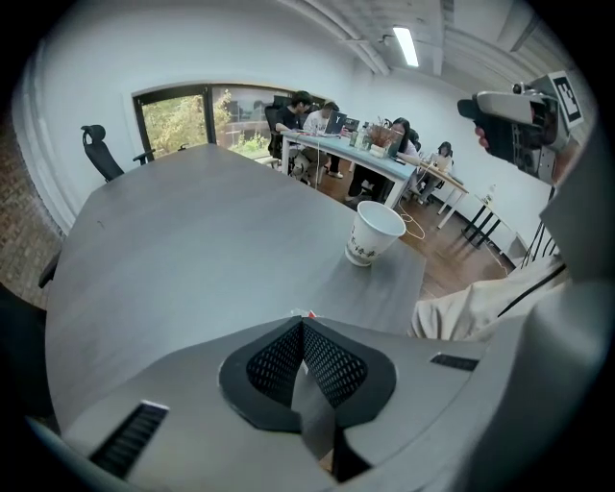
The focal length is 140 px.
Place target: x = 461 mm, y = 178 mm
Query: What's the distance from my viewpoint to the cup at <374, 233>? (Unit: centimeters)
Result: About 18.5 centimeters
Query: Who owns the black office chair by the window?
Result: Can't tell from the photo.
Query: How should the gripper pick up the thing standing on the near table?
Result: Grip it gently around the sides and keep it upright so that it isn't crushed or spilled.
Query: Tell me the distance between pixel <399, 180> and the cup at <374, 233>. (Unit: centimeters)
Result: About 90.0 centimeters
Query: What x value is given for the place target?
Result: The x value given for the place target is 461 mm.
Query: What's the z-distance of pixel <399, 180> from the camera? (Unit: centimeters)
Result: About 79.8 centimeters
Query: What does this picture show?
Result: A wide-angle gripper view shows a paper cup on a large grey table in an office, with people sitting at desks in the background.
